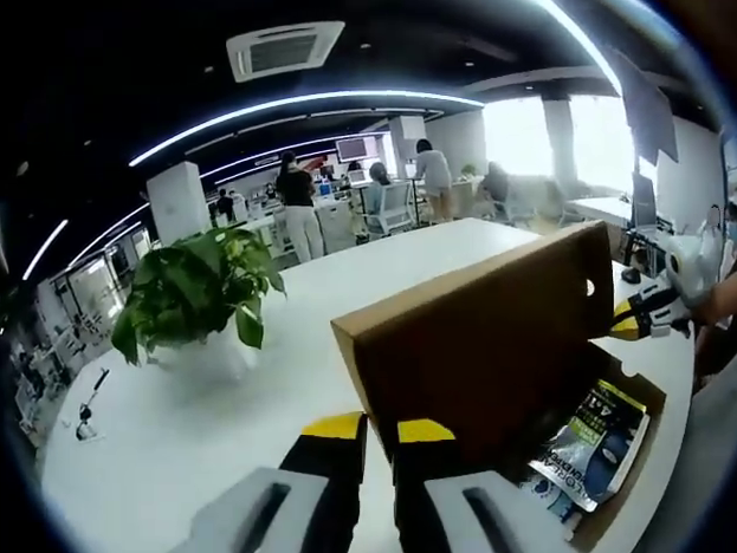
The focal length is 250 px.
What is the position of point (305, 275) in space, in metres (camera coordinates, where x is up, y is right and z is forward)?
(0.004, -0.218, 0.847)

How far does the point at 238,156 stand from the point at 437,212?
4.91m

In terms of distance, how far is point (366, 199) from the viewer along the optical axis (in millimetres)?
2733

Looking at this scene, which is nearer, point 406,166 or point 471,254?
point 471,254

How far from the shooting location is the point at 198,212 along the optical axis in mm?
4114

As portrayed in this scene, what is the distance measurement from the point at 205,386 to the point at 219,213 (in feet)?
17.65

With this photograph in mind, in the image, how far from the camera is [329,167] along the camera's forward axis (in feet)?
18.88

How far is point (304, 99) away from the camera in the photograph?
3.09 m

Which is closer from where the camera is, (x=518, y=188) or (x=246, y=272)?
(x=246, y=272)

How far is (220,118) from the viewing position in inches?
105.93

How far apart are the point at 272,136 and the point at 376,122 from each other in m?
2.56

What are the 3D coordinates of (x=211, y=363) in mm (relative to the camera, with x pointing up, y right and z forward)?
(-154, -297, 377)

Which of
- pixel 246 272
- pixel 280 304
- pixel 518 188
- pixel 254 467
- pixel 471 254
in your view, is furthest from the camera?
pixel 518 188

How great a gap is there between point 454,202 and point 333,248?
1.83 m

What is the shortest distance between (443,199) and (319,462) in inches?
128.92

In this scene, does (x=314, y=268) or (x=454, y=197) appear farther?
(x=454, y=197)

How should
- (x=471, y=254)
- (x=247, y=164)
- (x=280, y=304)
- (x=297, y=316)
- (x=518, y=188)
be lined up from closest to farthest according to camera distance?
(x=297, y=316)
(x=280, y=304)
(x=471, y=254)
(x=518, y=188)
(x=247, y=164)

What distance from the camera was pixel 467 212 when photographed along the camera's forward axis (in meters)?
3.37

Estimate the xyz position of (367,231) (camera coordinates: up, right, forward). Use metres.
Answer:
(0.549, -0.016, 2.974)

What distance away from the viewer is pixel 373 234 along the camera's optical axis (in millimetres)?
2897

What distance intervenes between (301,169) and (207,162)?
14.287 feet

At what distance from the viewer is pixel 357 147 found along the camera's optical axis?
9.944ft

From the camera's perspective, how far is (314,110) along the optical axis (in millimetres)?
3972
